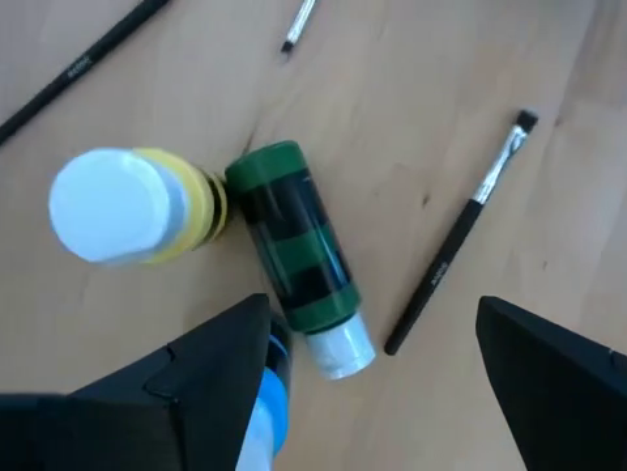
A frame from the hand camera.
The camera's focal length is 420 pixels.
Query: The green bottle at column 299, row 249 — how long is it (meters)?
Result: approximately 0.10 m
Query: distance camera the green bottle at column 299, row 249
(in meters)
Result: approximately 0.17 m
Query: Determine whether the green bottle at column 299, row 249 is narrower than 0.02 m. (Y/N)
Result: N
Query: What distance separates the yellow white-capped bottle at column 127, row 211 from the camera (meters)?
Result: approximately 0.10 m
